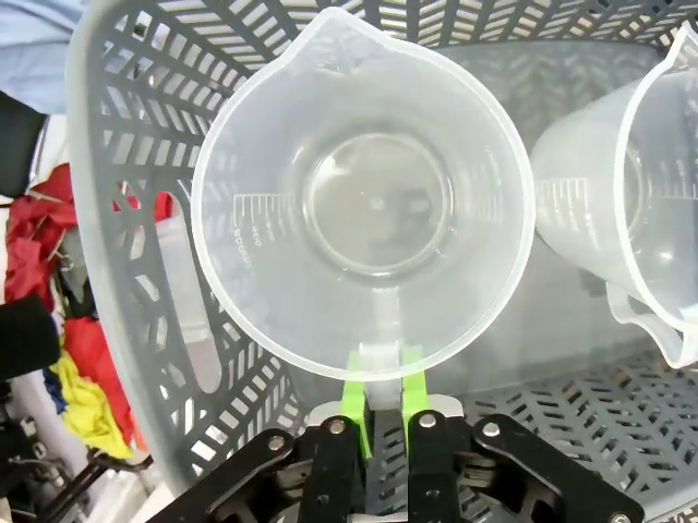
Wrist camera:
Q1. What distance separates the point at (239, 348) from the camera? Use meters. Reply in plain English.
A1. The depth of the point at (239, 348) is 0.187 m.

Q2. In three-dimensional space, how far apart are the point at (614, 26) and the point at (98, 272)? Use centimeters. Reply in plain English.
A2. From the point at (614, 26) to the point at (98, 272) it is 26.9 cm.

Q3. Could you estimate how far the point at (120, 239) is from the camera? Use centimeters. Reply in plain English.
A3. The z-distance from the camera to the point at (120, 239) is 11.5 cm.

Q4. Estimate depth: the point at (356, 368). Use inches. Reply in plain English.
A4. The point at (356, 368) lies at roughly 4.5 in from the camera.

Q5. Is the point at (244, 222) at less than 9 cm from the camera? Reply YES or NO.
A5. NO.

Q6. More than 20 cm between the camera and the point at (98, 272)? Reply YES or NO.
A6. NO.

